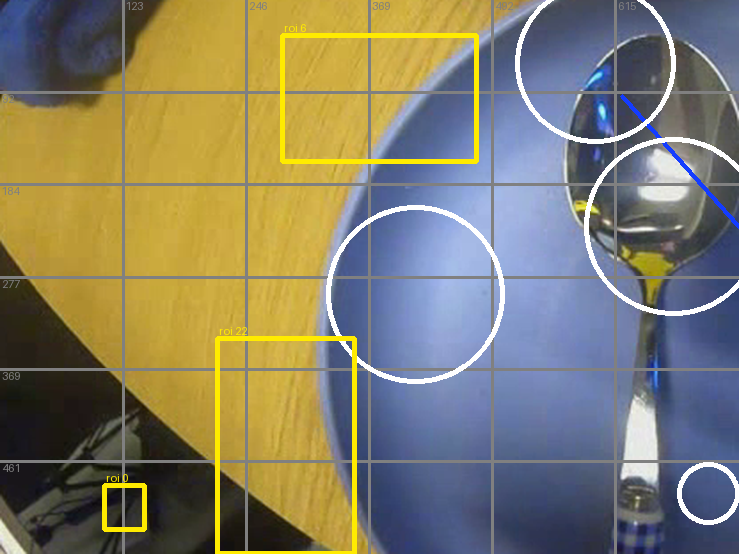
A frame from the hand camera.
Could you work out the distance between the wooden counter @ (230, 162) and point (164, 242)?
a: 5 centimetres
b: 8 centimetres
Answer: a
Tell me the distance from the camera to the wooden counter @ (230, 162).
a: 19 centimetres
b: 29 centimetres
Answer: a
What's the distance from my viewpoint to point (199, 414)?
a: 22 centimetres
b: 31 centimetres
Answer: a
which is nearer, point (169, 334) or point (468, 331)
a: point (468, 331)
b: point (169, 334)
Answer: a
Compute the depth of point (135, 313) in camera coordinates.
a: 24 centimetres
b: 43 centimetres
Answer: a
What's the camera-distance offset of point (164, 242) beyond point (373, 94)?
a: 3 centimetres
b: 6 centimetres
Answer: b
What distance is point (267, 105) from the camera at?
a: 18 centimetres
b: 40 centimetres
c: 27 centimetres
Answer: a
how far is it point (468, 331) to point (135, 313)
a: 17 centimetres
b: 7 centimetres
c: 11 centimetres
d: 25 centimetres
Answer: a
